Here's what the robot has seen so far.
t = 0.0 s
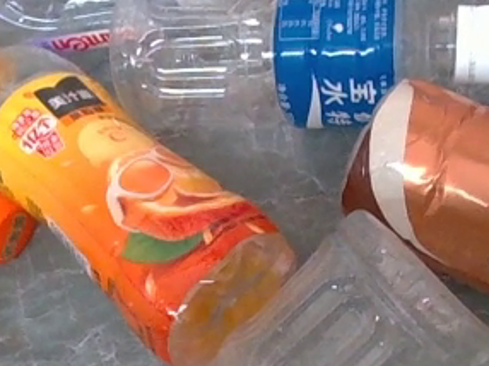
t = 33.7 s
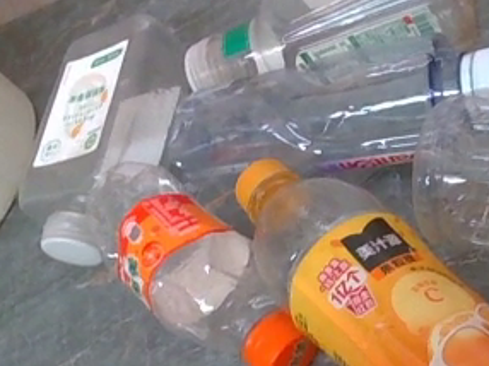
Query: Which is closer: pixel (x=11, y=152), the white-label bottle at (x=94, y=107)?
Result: white-label bottle at (x=94, y=107)
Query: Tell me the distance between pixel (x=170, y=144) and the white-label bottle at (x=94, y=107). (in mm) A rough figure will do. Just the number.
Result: 81
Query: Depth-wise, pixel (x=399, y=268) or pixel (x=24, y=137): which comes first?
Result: pixel (x=399, y=268)
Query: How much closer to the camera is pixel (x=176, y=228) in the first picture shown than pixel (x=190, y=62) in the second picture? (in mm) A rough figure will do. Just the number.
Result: 176
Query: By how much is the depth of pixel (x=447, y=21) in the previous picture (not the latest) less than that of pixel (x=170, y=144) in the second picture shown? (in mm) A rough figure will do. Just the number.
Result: 121
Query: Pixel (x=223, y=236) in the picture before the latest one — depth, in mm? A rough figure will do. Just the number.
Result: 222
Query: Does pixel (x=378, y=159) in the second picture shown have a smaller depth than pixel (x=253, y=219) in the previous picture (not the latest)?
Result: No
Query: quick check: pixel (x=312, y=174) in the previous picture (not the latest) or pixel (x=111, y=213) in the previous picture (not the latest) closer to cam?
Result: pixel (x=111, y=213) in the previous picture (not the latest)
